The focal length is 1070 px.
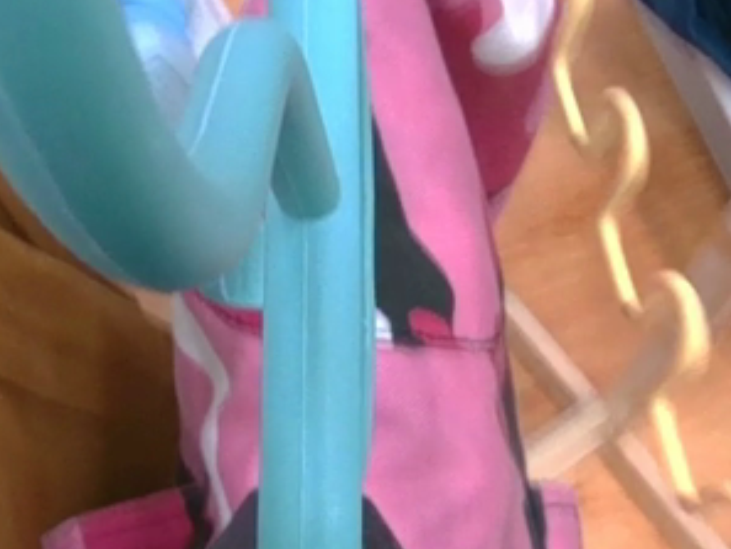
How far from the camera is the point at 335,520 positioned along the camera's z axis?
0.10 metres

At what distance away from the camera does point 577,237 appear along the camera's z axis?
70.0 cm

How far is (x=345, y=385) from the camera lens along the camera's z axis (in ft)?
0.36

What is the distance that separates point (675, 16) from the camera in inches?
24.22

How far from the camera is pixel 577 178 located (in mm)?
724

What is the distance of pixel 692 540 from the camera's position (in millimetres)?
584

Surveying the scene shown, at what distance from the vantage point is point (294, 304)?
11.1 cm

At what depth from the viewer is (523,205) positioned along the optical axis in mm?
710

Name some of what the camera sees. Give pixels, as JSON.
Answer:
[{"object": "pink cloth", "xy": [461, 422]}, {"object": "teal hanger", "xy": [313, 151]}]
